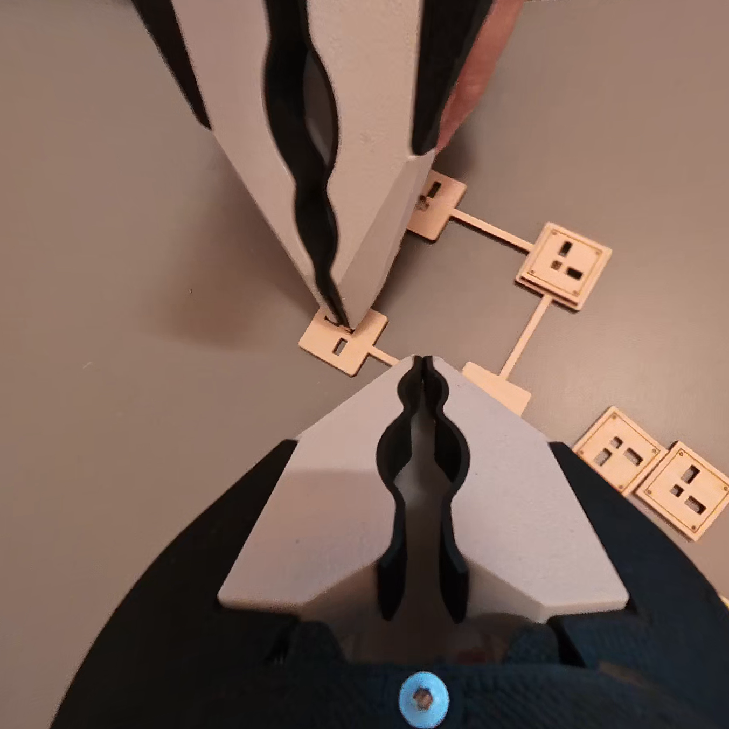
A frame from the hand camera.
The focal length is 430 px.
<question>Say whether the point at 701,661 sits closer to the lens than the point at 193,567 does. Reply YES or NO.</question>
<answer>YES</answer>
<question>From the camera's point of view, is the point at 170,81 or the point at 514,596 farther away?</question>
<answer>the point at 170,81</answer>
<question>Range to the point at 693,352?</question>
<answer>approx. 0.133 m</answer>
